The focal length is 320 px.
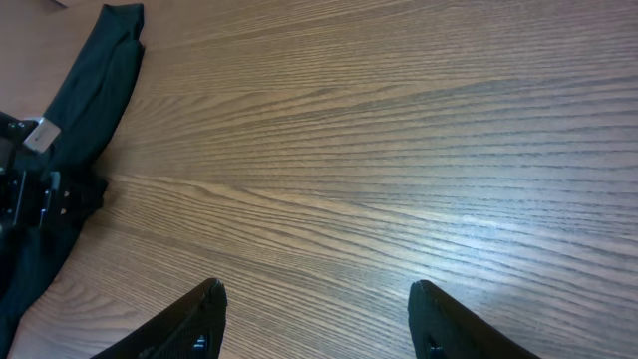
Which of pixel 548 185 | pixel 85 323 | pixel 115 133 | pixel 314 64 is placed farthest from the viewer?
pixel 115 133

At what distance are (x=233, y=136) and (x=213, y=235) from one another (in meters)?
0.121

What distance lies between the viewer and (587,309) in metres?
0.207

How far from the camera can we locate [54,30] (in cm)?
75.9

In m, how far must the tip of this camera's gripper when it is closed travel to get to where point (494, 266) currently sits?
0.196

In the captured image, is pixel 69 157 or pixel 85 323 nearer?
pixel 85 323

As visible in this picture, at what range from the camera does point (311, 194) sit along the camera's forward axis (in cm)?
32.3

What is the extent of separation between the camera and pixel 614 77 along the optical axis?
0.776ft

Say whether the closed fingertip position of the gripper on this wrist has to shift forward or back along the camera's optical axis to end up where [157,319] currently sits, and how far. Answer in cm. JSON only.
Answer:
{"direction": "back", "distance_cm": 2.8}

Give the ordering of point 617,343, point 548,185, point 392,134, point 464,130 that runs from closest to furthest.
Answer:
point 617,343, point 548,185, point 464,130, point 392,134

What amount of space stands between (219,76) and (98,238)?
28.9 cm

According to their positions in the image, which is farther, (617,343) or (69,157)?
(69,157)

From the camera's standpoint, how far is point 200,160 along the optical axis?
0.408 meters

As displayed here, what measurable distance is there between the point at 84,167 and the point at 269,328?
419 millimetres

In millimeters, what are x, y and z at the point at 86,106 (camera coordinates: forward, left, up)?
(556, 399, 125)

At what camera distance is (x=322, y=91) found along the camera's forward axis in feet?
1.160

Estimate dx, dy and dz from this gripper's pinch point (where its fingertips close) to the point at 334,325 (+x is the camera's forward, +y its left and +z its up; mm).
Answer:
(182, -16, -92)

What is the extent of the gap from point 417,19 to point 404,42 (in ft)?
0.090

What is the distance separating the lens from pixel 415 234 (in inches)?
10.56

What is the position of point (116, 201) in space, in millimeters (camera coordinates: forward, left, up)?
(463, 288, -34)

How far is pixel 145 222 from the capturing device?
1.384 feet

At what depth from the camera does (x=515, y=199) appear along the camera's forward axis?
0.243 m

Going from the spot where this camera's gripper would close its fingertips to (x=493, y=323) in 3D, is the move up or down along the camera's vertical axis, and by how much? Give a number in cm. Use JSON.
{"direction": "down", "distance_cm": 6.8}

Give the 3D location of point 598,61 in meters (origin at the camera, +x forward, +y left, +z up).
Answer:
(0.244, -0.215, 0.089)

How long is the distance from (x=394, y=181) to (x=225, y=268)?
0.650 ft

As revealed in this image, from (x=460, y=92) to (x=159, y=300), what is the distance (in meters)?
0.388

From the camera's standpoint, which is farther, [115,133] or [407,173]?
[115,133]
